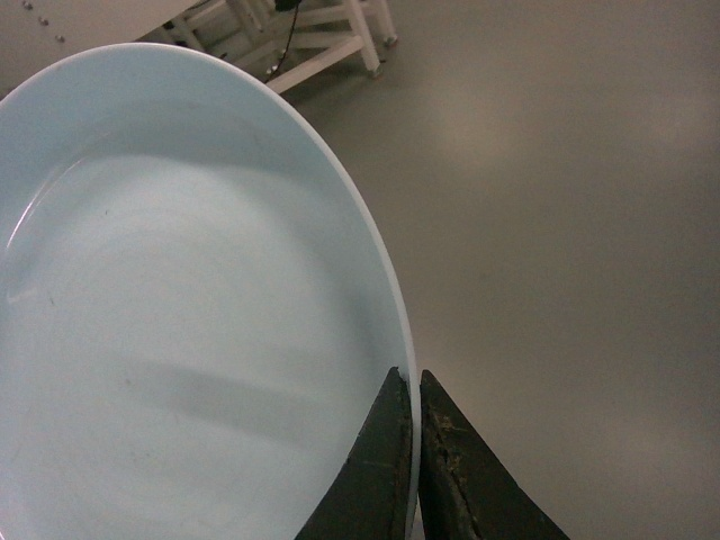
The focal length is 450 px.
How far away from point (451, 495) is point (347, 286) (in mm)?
50

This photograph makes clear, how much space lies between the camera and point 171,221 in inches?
5.35

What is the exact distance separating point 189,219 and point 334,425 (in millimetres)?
75

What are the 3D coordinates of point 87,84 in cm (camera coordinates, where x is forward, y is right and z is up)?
(13.0, -8.1, 5.7)

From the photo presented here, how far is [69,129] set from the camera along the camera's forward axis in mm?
141

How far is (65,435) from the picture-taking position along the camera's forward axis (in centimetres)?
14.2

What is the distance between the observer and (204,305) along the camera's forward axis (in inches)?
5.08

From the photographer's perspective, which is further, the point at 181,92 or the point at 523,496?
the point at 181,92

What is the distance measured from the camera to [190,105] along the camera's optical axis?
0.407ft

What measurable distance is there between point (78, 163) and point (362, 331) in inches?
4.56

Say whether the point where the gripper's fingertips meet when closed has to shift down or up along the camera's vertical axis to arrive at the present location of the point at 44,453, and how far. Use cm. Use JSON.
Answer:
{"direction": "down", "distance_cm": 3.3}

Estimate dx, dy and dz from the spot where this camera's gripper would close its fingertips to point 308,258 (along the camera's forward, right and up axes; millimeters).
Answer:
(17, -24, 29)

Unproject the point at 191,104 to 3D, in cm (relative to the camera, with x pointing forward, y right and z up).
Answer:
(12.4, -4.8, 4.9)

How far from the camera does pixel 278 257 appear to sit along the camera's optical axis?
0.402 feet

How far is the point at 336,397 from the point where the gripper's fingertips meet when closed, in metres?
0.017

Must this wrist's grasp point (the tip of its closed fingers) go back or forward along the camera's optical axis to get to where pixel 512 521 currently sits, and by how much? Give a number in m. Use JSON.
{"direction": "back", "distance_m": 0.040}

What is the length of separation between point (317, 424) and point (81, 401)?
3.43 inches

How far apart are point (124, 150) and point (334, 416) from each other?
107mm

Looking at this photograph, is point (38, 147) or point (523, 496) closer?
point (523, 496)

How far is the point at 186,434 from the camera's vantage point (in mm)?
129

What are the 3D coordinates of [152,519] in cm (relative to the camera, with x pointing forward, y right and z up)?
(12.8, -6.1, -6.8)

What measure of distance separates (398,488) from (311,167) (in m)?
0.068

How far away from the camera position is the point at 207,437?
4.96 inches

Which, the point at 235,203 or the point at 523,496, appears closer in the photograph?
the point at 523,496

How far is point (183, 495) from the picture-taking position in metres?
0.127
